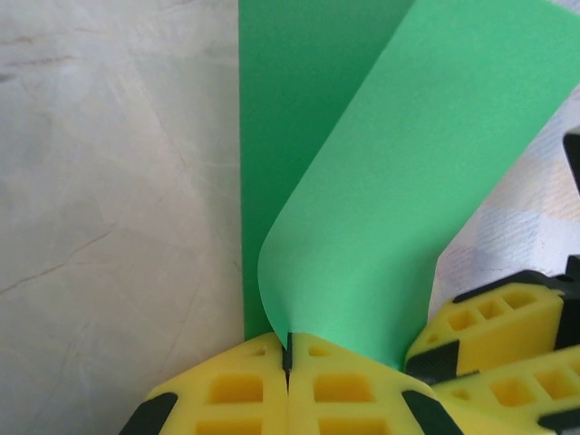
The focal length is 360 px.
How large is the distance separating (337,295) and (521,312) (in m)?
0.080

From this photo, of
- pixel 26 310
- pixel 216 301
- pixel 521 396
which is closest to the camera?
pixel 26 310

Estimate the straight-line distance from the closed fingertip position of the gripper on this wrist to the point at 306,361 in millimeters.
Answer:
21

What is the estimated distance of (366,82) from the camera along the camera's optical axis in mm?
86

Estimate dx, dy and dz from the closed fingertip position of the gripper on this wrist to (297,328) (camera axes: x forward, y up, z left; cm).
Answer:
(0.5, 0.5, -0.3)

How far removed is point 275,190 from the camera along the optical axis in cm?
7.9

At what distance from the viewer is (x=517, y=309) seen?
135 mm

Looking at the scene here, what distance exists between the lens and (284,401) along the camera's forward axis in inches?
2.36

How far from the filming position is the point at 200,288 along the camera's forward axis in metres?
0.073

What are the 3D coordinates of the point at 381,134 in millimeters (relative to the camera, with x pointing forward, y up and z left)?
(95, 23, -26)

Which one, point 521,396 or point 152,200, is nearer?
point 152,200

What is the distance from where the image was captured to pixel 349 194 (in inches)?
3.73

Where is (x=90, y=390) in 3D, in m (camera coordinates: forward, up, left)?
(0.063, -0.031, 0.035)

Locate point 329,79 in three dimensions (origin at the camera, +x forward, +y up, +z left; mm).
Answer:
(79, 31, -10)

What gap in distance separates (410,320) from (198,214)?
0.107 m

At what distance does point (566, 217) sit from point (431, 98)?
0.319 meters

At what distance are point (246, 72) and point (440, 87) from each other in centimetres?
6.3

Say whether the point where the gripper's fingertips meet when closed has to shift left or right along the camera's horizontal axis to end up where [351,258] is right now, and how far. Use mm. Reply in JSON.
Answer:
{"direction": "right", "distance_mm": 18}

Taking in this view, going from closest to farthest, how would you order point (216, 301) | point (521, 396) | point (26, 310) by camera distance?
1. point (26, 310)
2. point (216, 301)
3. point (521, 396)

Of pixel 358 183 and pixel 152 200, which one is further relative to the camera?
pixel 358 183

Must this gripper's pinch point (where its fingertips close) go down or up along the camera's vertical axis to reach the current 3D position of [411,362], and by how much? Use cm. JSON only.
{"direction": "down", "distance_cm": 2.1}

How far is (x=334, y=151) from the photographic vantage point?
0.087m

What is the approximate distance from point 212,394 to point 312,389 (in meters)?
0.020

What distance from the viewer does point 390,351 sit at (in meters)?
0.138

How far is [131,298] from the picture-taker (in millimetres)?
64

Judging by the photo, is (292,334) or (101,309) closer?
(101,309)
